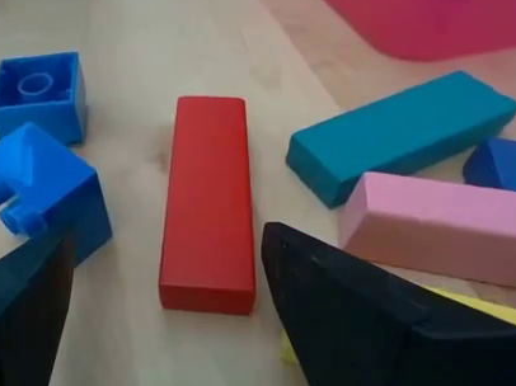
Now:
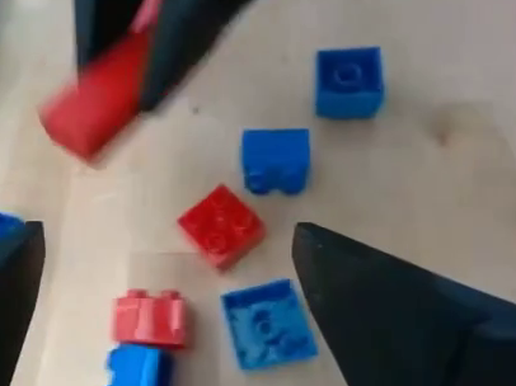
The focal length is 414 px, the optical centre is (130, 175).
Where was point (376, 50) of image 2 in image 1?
[73, 55]
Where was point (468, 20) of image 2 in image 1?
[191, 39]
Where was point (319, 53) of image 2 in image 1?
[2, 62]
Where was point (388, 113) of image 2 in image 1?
[100, 137]
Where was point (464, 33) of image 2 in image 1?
[187, 50]
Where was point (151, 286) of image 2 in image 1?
out of view
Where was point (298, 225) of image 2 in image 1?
on the gripper
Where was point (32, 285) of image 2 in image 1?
on the gripper
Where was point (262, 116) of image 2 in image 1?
out of view
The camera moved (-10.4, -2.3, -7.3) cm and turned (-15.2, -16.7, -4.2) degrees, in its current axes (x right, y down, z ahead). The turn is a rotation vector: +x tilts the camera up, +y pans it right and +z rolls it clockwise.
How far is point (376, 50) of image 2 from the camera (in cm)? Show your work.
Match in image 1: (73, 55)
Lens distortion: small
Without the rotation = (73, 55) rotated by (15.2, 16.7, 4.2) degrees = (210, -79)
Parallax in x = 210 - 376 = -166 px
Pixels from centre = 210 - 130 = 80 px
Depth = (focal length · move right - pixels from centre · move ahead) / parallax = (414 · (-10.4) - 80 · (-7.3)) / (-166) = (-4305.6 - (-584)) / (-166) = -3721.6 / (-166) = 22.4 cm
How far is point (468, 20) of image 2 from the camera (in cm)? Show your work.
Match in image 1: (191, 39)
Lens distortion: too large to triangulate
Estimated depth ≈ 23.4 cm
